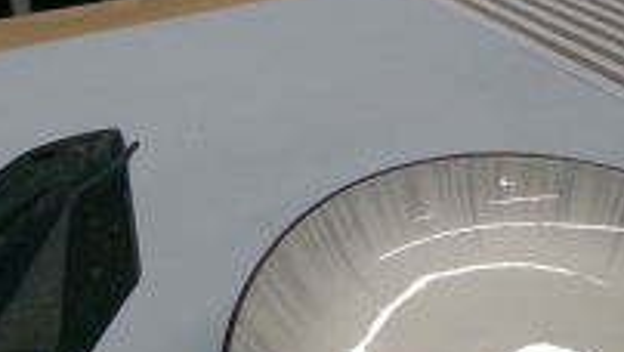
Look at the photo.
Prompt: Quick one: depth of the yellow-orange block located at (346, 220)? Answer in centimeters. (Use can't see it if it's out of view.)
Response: can't see it

Prompt: Between the spot at pixel (208, 294) and the spot at pixel (227, 159), which is at greater depth?
Response: I think the spot at pixel (227, 159).

Prompt: How far from the spot at pixel (610, 143) is the spot at pixel (103, 54)? Answer in centimeters.
Response: It comes to 28.9 centimetres.

